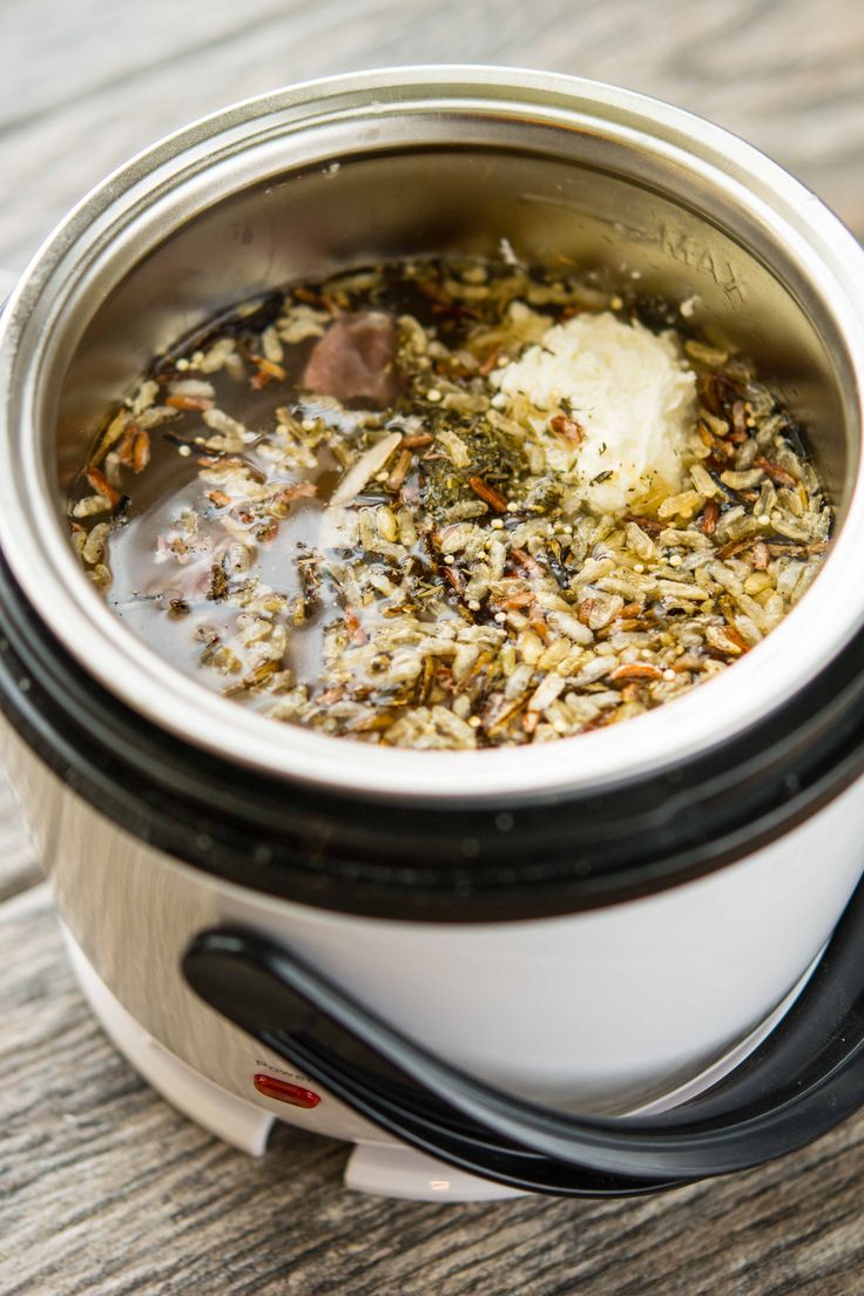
Does the soup in pot fall at a range of less than 100 mm from the camera? Return a boolean.
Answer: false
Determine whether the spot at pixel x=161, y=194 is positioned at a distance of less than 600 mm from the camera. Return a boolean.
Answer: true
How far does the camera sit from the spot at pixel x=407, y=255?
Answer: 388 mm
Pick the farther one: the spot at pixel x=655, y=649 or the spot at pixel x=487, y=349.
Answer: the spot at pixel x=487, y=349
